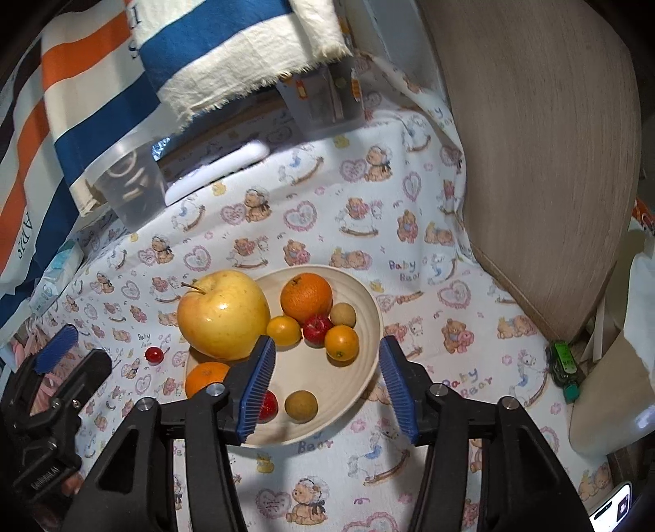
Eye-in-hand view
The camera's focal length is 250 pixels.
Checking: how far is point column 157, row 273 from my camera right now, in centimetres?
26.7 cm
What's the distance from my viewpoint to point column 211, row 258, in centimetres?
27.1 cm
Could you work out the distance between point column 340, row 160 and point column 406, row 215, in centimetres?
8.7 cm
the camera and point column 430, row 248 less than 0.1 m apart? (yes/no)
no
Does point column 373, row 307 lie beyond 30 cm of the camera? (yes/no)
no
